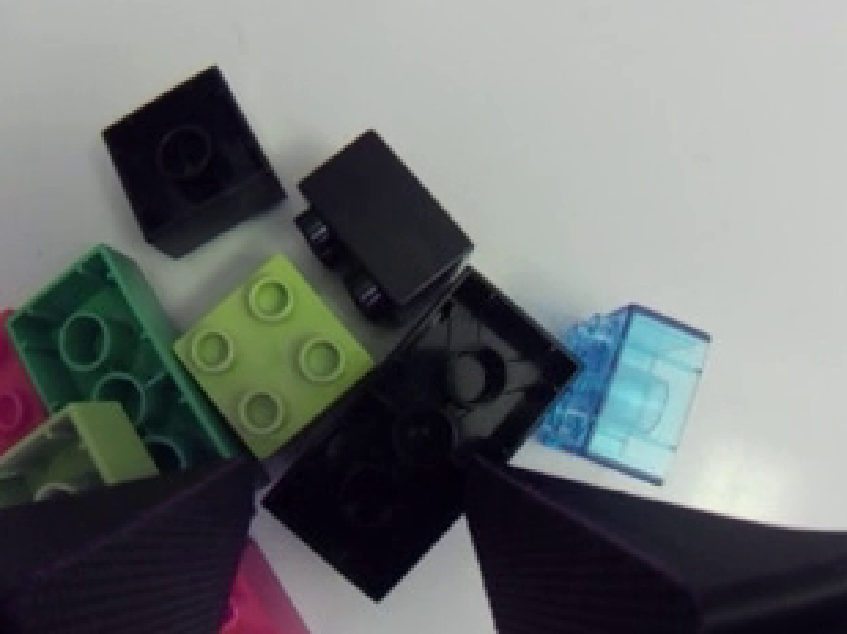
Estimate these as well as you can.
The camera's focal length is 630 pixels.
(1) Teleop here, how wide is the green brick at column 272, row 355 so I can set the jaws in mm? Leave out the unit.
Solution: 30
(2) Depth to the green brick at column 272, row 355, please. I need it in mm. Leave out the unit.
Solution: 125
